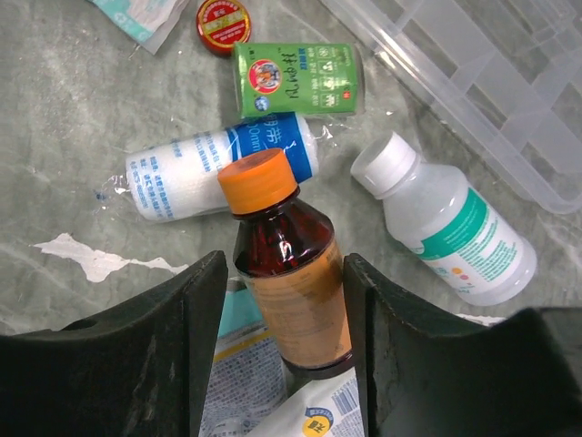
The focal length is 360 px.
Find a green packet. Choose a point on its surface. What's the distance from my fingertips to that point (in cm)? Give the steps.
Where the fingertips would meet: at (290, 256), depth ≈ 14.9 cm
Green packet: at (307, 79), depth ≈ 16.4 cm
Ahead = object depth - fingertip depth = 16.4 - 14.9 = 1.5 cm
Right of the fingertips ≈ 0.8 cm
Down from the fingertips ≈ -8.0 cm
Total distance = √(ahead² + right² + down²) = √(1.5² + 0.8² + (-8.0)²) = 8.2 cm
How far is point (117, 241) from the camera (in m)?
0.171
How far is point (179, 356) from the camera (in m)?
0.093
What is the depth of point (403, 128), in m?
0.202
